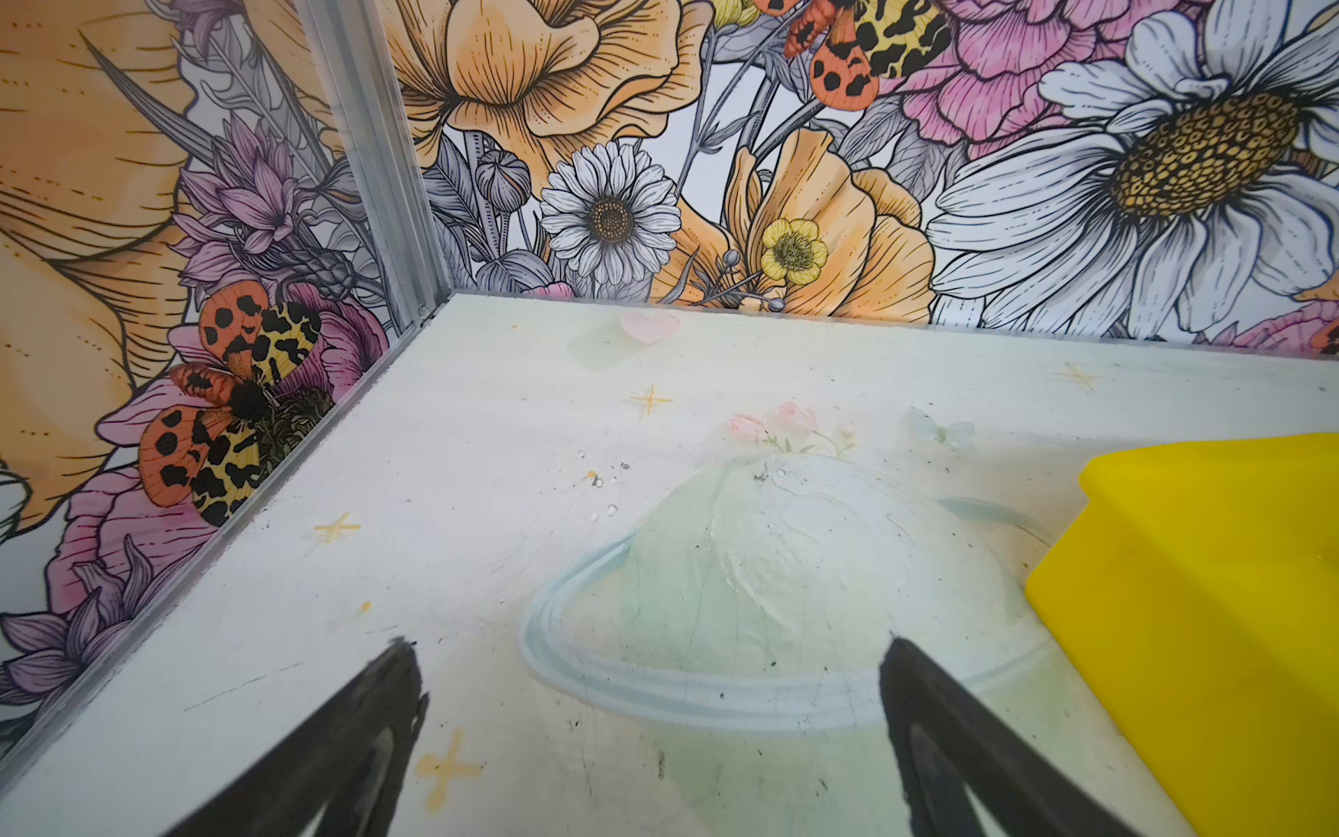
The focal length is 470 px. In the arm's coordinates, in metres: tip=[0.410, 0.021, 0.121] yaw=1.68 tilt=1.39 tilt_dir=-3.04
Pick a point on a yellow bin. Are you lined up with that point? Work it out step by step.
Yellow bin: pixel (1183, 591)
Where the gripper would land if it went straight down: (647, 836)
Gap right in the picture ~ 0.176 m
Gap up in the picture ~ 0.041 m
Picture right, in the arm's axes = (cos(yaw), sin(yaw)) = (cos(1.68), sin(1.68)) = (-0.109, 0.994)
Picture up, in the arm's axes = (-sin(yaw), cos(yaw)) = (-0.994, -0.109)
Move = gap right * picture right + gap up * picture up = 0.176 * (-0.109, 0.994) + 0.041 * (-0.994, -0.109) = (-0.060, 0.170) m
Goal = tip + move = (0.410, 0.021) + (-0.060, 0.170) = (0.350, 0.191) m
Distance to move = sqrt((-0.060)**2 + 0.170**2) = 0.180 m
Lined up (within 0.02 m)? 0.180 >= 0.02, so no
